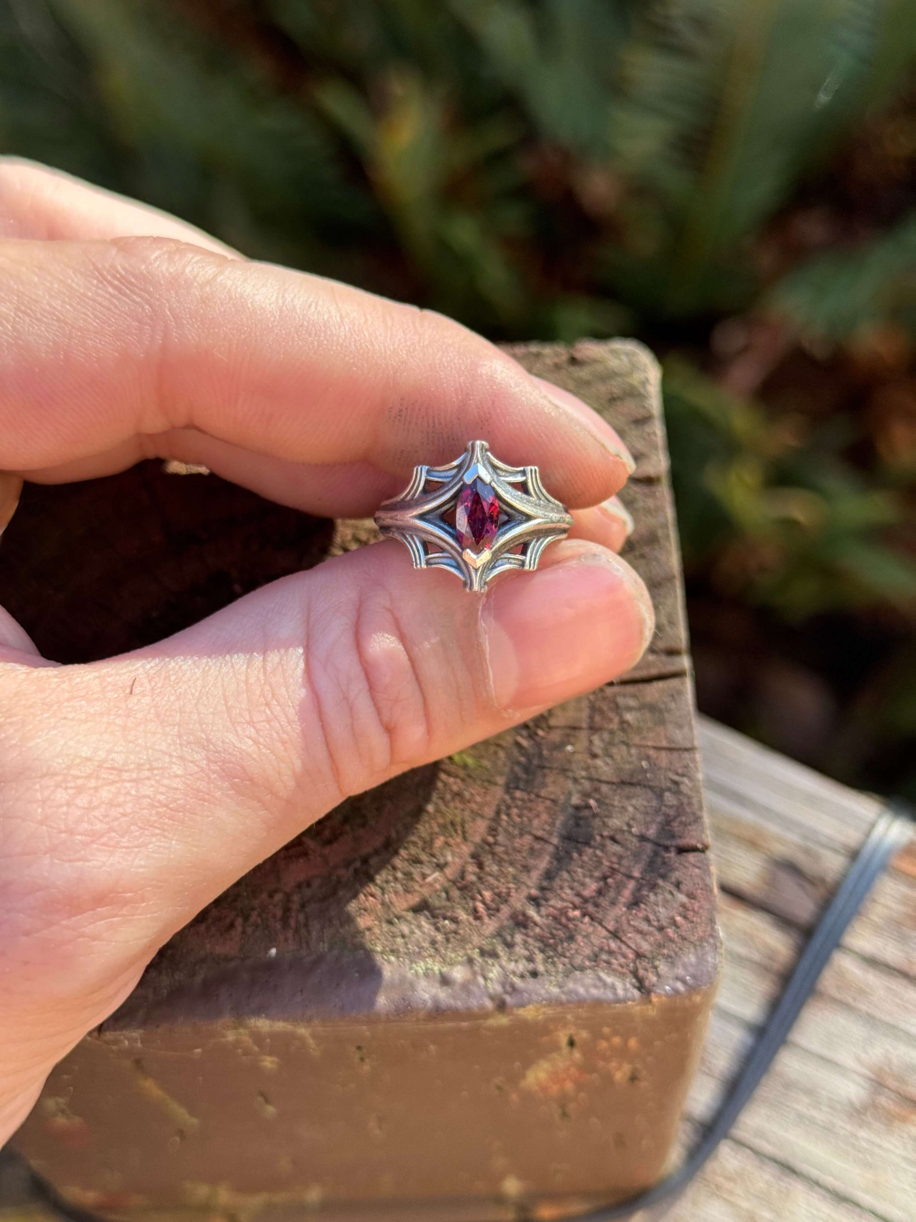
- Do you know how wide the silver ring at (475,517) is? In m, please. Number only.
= 0.020
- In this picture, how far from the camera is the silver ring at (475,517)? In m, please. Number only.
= 0.132
